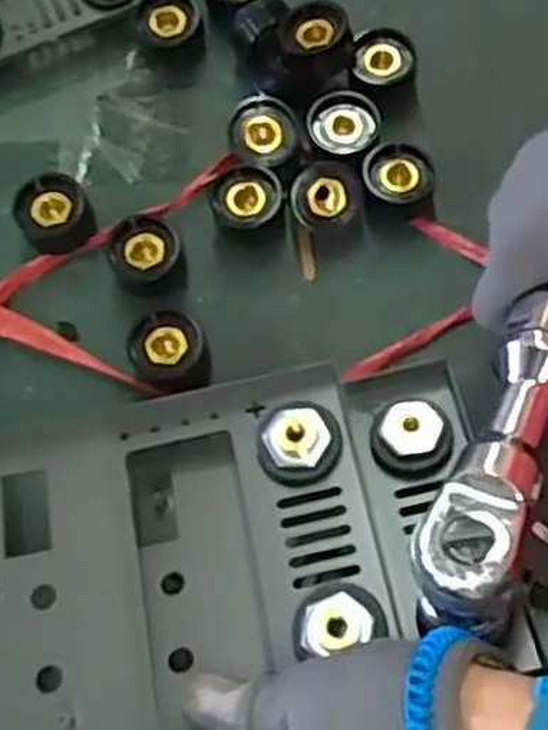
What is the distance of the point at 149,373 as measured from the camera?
480 mm

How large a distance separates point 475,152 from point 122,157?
19.8cm

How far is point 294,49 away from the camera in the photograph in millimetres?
505

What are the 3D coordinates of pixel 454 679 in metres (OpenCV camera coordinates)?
(0.060, 0.105, 0.318)

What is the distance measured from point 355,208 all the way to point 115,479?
7.40 inches

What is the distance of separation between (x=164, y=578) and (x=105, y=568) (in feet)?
0.083

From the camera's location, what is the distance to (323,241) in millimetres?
507

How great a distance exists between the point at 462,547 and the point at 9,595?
19.7 cm

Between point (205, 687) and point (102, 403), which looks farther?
point (102, 403)

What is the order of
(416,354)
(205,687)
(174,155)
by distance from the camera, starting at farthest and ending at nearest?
(174,155) > (416,354) > (205,687)

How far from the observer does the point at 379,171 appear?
498 millimetres

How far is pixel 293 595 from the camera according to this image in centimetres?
40.1

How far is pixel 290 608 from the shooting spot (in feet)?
1.309

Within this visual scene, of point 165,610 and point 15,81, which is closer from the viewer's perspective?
point 165,610

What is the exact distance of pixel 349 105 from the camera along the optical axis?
1.683 feet

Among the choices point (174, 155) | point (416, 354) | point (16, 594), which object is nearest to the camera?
point (16, 594)

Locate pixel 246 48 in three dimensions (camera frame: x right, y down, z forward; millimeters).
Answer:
(-15, -176, 533)

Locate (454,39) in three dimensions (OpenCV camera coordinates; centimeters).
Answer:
(10.4, -18.9, 54.7)

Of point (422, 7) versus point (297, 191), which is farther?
point (422, 7)

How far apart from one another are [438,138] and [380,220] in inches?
2.26

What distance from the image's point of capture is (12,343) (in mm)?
510

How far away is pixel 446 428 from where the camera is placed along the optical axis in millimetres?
428

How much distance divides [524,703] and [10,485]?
0.246m
